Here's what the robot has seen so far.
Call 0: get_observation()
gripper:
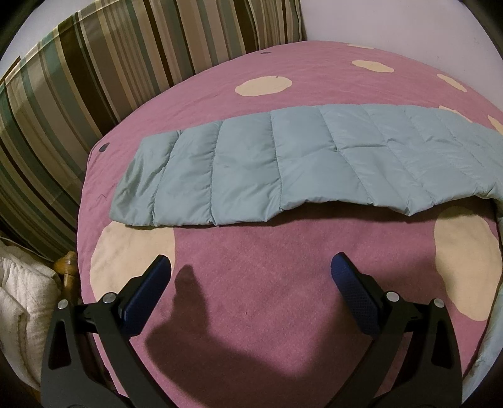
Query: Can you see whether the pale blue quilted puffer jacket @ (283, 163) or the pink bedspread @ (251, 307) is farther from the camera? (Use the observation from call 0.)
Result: The pale blue quilted puffer jacket is further away.
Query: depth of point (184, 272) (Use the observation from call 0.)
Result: I'd estimate 11.1 cm.
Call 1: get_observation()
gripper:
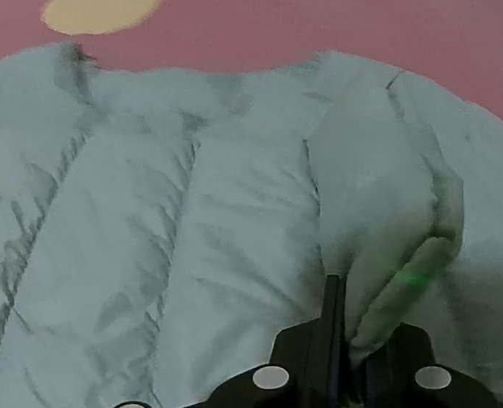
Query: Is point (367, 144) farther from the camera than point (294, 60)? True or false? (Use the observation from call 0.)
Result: False
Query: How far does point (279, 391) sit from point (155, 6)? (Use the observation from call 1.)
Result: My estimate is 36.1 cm.
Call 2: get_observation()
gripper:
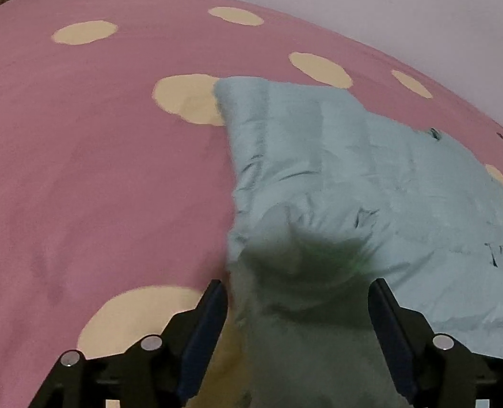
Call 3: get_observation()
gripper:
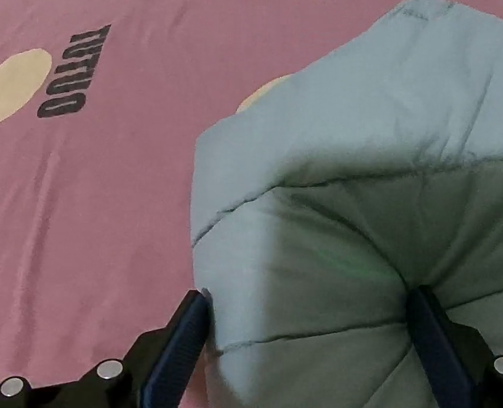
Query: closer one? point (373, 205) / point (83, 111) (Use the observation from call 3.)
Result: Point (373, 205) is closer.
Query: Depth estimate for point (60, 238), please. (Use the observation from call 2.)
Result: Depth: 16.4 cm.
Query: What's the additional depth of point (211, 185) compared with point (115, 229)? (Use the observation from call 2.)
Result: By about 4.7 cm.
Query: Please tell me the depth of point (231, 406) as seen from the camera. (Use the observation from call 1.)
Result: Point (231, 406) sits about 7.4 cm away.
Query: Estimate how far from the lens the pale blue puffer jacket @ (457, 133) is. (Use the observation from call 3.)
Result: It's 9.3 cm away.
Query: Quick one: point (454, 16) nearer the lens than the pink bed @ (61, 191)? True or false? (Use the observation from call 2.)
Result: False
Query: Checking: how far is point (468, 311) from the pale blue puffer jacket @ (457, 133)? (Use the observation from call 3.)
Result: They're about 5.8 cm apart.
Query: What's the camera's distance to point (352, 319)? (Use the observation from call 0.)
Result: I'd say 7.7 cm.
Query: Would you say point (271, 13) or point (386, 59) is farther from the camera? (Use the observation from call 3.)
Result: Point (271, 13) is the farther one.
